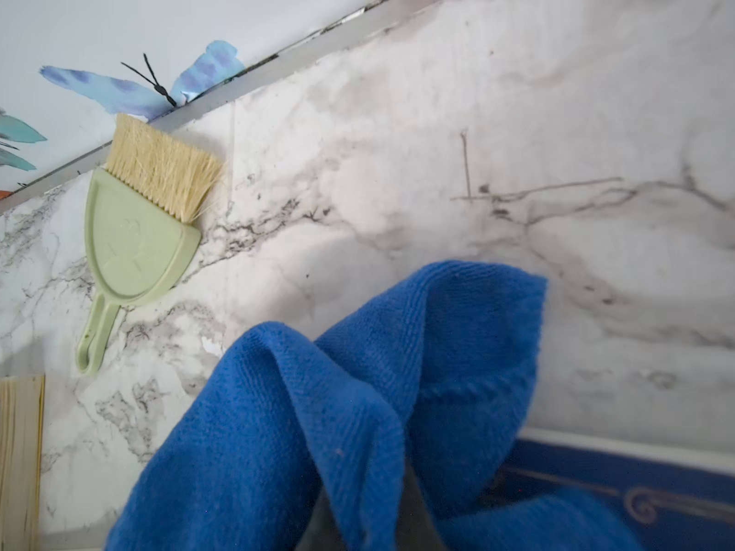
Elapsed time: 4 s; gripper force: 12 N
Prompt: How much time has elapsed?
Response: The elapsed time is 4 seconds.

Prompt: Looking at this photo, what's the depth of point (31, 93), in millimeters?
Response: 221 mm

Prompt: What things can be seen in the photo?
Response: A blue cloth, a pale green hand brush, a dark blue item with a scroll design, part of a pale slatted or layered object and butterfly pictures, around a marbled surface.

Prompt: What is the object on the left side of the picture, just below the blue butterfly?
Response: A small hand brush

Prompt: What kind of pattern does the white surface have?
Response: Grey marble-like veins

